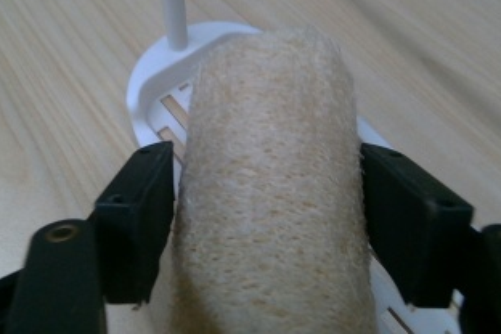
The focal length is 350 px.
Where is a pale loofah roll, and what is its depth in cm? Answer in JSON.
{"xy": [270, 246], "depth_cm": 5.9}
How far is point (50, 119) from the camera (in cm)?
13.4
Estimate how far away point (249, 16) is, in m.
0.164
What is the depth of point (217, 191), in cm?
6.6
